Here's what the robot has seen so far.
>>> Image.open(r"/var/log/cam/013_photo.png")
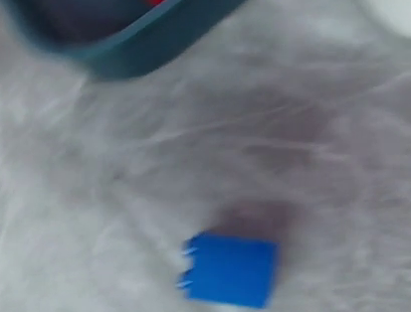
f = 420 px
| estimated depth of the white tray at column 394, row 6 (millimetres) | 199 |
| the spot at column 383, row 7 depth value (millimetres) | 210 |
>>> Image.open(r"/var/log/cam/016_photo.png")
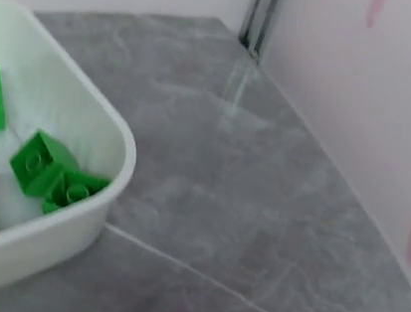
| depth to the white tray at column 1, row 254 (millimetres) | 170 |
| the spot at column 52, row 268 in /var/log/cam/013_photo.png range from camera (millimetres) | 234 |
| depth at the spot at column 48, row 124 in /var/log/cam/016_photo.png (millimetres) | 298 |
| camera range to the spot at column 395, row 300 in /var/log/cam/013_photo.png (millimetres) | 198 |
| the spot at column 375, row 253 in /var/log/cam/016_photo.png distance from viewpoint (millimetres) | 310 |
